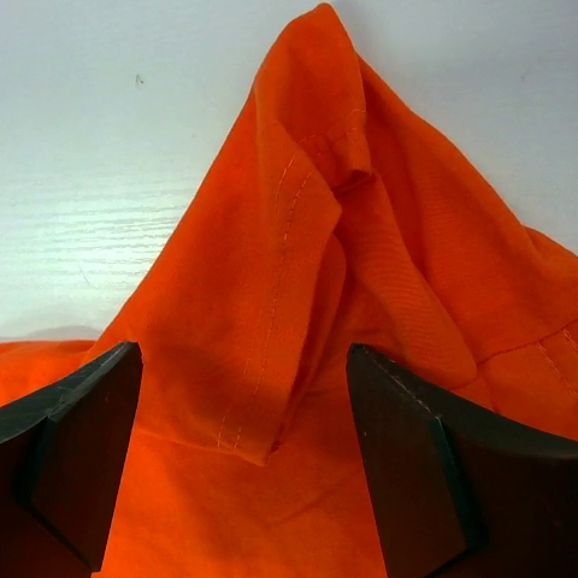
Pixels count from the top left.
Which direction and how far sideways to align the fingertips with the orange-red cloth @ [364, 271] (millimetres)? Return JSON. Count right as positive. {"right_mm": 41}
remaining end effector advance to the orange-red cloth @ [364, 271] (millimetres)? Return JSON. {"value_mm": 27}
